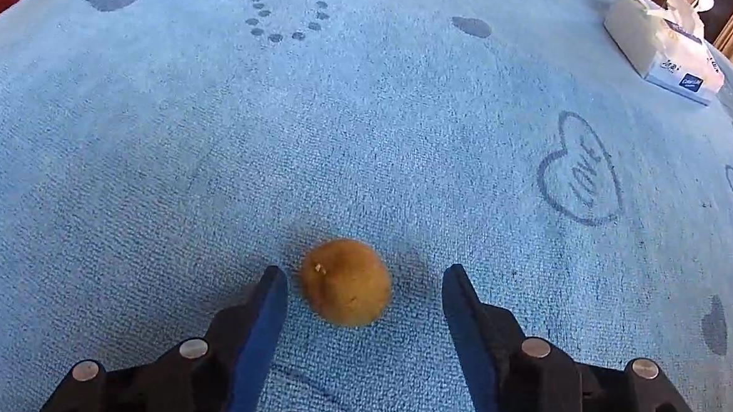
Q1. To pick up the round brown fruit at (345, 281), how wide is it across? [meters] Leave out the unit.
A1. 0.025

Q2. whats closer to the camera the blue towel cloth at (199, 105) or the tissue box at (668, 57)
A2. blue towel cloth

Q3. How far does the camera sit from the round brown fruit at (345, 281)? [meters] Leave out the unit.
A3. 0.106

